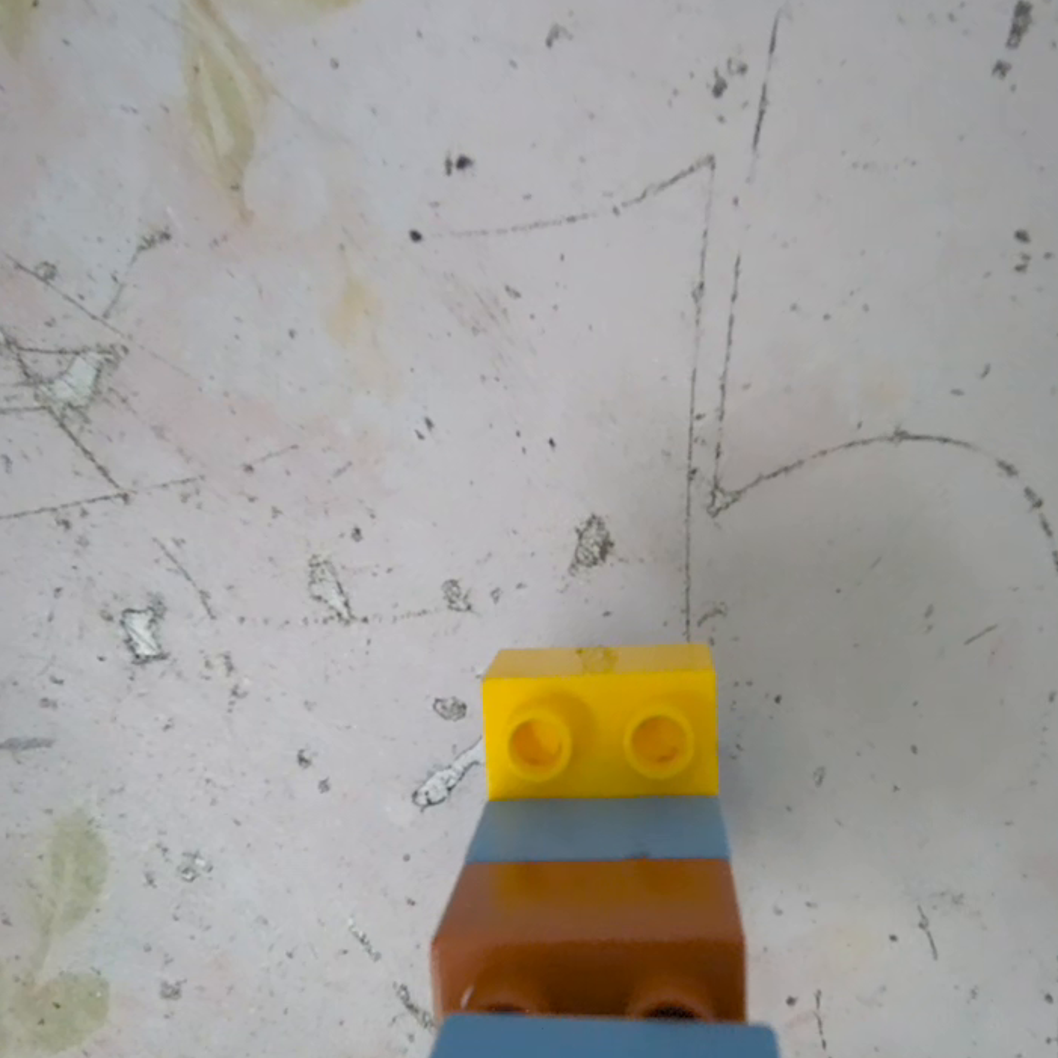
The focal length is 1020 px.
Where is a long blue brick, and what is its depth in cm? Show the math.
Location: (522, 826)
Edges: (475, 831), (724, 827)
Size in pixels = sqrt((724 - 475)^2 + (831 - 827)^2) = 249 px
Actual size ≈ 3.1 cm
Distance from the camera = focal length * actual size / size in pixels = 1020 * 3.1 / 249 = 12.7 cm
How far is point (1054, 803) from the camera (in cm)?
19.4
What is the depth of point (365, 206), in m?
0.180
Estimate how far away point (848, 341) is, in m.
0.180
